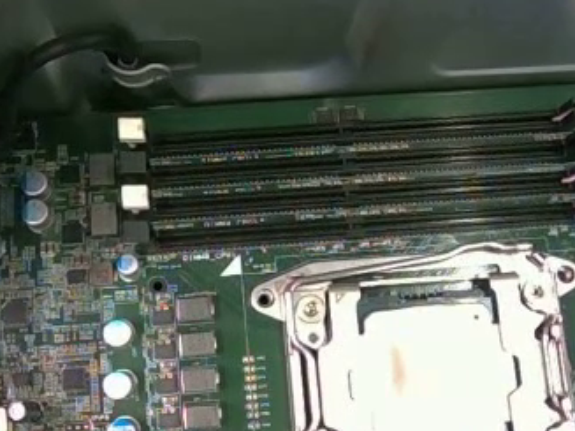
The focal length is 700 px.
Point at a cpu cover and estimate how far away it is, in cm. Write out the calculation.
Pixel: (553, 365)
Edges: (288, 395), (568, 365)
Size in the image = √((568 − 288)² + (395 − 365)²) = 282 px
Real size ≈ 8.4 cm
Distance from the camera = focal length × real size / size in the image = 700 × 8.4 / 282 = 20.9 cm
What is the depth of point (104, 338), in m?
0.202
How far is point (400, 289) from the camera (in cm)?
20.9
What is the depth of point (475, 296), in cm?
20.8
